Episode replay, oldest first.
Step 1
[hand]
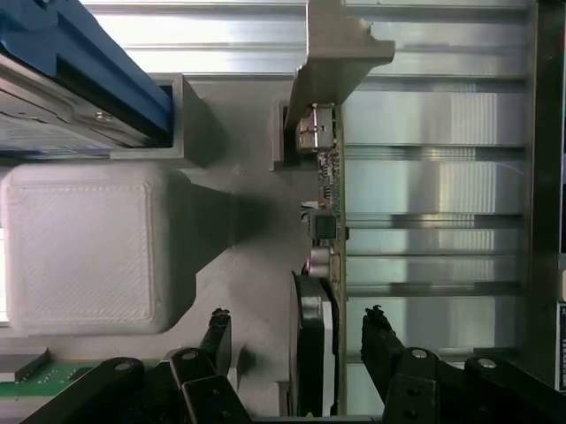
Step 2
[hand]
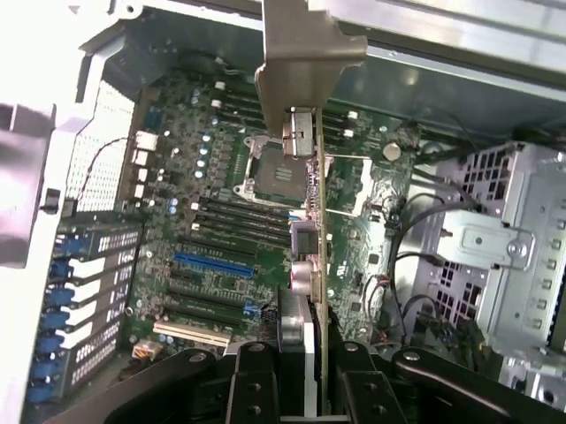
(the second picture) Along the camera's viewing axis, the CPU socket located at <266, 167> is 39 cm out.
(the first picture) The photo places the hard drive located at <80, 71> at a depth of 9 cm.
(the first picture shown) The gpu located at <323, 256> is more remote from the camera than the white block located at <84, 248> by 7 cm.
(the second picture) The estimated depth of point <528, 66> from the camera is 25 cm.
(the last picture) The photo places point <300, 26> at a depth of 9 cm.
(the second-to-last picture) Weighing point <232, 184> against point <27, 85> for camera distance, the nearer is point <27, 85>.
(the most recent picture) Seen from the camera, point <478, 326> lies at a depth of 32 cm.
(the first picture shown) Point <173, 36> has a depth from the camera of 20 cm.
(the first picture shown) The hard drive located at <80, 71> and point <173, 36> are 13 cm apart.
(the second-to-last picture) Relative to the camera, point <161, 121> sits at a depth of 14 cm.
